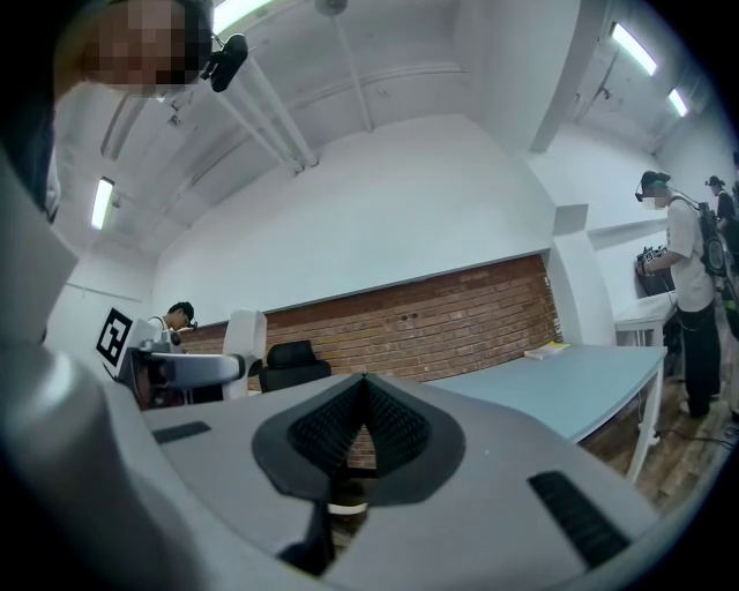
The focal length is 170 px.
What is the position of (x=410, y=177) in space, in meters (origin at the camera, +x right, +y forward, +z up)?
(0.333, 1.200, 0.895)

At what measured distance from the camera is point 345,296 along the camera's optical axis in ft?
3.85

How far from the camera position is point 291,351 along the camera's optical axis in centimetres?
107.5

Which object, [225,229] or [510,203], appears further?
[225,229]

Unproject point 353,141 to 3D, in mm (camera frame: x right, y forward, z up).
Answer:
(-141, 1440, 1523)

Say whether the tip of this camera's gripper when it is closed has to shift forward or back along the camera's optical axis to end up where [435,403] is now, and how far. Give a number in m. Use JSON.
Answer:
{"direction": "back", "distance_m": 0.044}

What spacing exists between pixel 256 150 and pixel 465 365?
275.2 centimetres

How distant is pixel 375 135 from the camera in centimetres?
139.5

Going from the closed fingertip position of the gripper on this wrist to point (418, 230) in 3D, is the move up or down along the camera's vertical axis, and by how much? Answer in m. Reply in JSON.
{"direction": "up", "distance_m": 0.462}

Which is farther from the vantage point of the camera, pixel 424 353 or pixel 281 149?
pixel 281 149

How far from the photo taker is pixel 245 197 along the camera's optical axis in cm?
164.7

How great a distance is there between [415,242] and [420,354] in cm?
73.2

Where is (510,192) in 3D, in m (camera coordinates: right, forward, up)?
(1.075, 0.984, 0.748)

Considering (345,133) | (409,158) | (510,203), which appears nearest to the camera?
(510,203)

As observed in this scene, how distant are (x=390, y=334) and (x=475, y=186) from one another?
4.115ft

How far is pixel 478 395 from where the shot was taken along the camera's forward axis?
65.1 centimetres

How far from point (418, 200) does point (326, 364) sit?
4.304ft

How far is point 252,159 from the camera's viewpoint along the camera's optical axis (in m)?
1.47

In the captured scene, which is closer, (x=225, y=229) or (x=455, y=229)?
(x=455, y=229)

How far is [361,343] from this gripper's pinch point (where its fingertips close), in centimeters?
111.1

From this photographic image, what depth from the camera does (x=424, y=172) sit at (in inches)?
46.52

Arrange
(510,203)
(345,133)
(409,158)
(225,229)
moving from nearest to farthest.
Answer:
1. (510,203)
2. (409,158)
3. (345,133)
4. (225,229)

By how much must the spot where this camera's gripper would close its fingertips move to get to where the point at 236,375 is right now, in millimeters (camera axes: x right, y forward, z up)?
(-120, 28, -28)

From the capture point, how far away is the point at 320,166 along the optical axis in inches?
57.04

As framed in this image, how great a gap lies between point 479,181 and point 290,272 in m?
1.61

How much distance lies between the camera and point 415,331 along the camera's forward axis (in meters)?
1.11

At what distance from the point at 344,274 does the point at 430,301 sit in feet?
1.98
